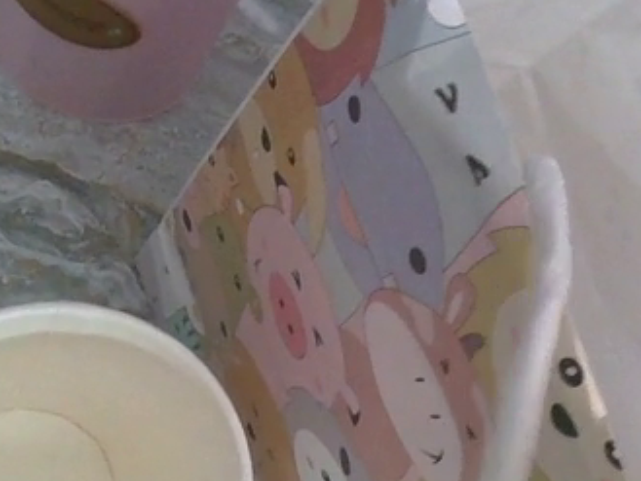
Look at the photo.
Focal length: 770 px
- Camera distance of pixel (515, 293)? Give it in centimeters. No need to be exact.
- Around 14 cm.
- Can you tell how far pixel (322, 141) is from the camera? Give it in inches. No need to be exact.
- Pixel (322, 141) sits about 7 in away.
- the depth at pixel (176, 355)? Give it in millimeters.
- Maybe 198 mm.
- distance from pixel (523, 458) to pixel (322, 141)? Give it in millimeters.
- Approximately 89 mm.
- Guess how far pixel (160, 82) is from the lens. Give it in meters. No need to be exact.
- It's about 0.37 m away.
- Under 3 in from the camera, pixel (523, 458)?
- no
